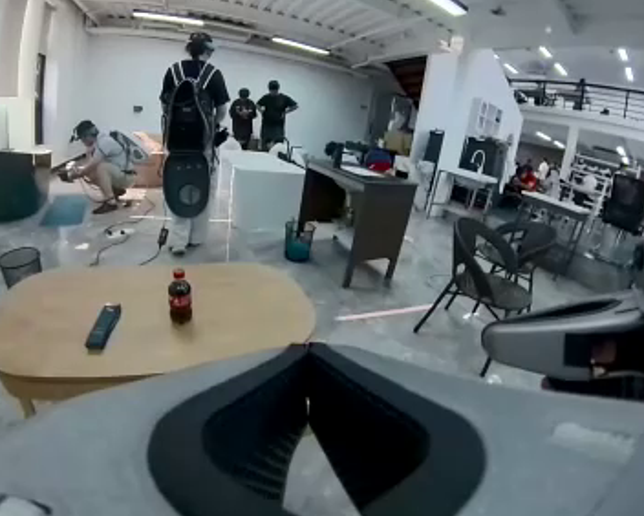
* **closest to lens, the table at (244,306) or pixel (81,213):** the table at (244,306)
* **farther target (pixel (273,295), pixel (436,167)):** pixel (436,167)
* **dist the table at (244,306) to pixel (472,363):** 1.3 meters
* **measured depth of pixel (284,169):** 2.6 meters
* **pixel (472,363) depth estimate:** 1.4 meters
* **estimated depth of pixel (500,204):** 4.3 meters
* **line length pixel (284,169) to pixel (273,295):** 2.0 meters
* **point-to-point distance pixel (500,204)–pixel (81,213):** 5.9 meters
